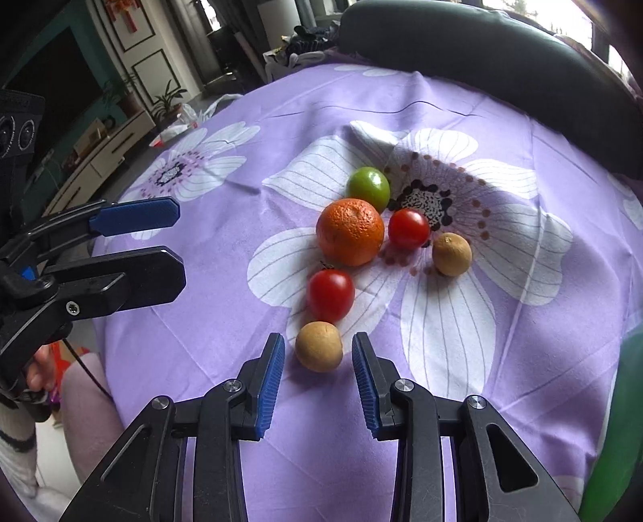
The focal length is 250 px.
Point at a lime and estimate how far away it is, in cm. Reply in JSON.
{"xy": [367, 184], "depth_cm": 16.0}
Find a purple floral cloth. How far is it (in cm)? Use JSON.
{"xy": [527, 330], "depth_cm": 10.8}
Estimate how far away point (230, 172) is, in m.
0.23
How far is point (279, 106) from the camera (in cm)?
30.8
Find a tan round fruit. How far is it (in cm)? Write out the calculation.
Position in the image: (318, 345)
Edge pixels: (318, 321), (318, 372)
Apparent size = 372 − 321 = 51 px
Actual size ≈ 2.5 cm
Depth = focal length × actual size / apparent size = 250 × 2.5 / 51 = 12.3 cm
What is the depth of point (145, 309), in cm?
14.0
